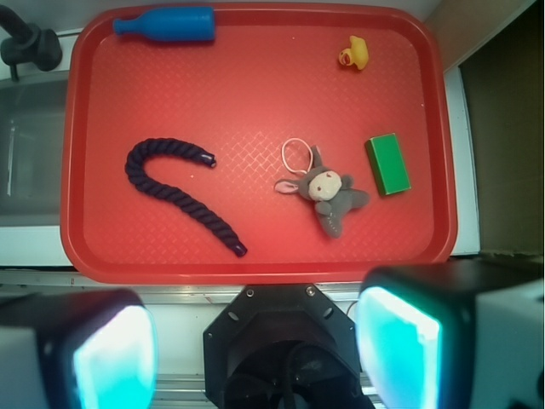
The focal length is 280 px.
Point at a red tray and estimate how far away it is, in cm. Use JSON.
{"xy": [256, 77], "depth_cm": 30.2}
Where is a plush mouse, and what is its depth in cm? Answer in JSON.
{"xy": [331, 194], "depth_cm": 26.1}
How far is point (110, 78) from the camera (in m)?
0.300
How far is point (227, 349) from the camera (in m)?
0.249
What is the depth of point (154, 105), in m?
0.298
